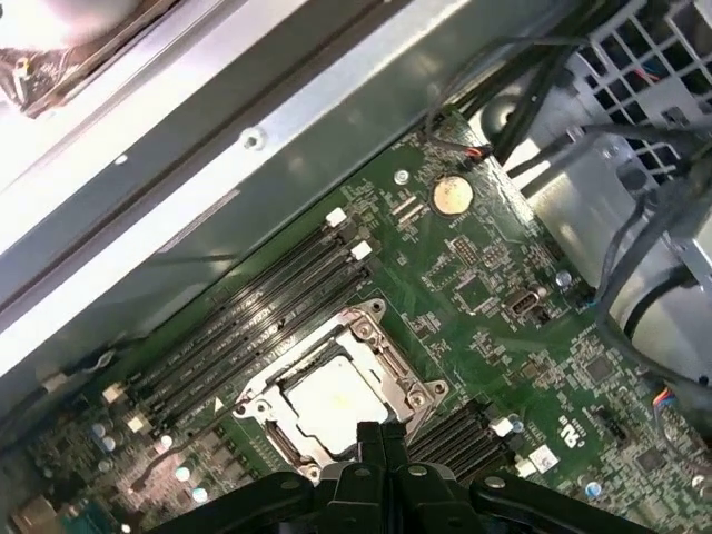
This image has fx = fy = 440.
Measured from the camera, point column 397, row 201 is 23 centimeters away.
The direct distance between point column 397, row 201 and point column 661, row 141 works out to 13 centimeters.
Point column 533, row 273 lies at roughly 23 centimeters from the camera.
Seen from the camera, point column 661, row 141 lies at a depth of 21 centimeters.
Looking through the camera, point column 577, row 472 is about 24 centimeters away.
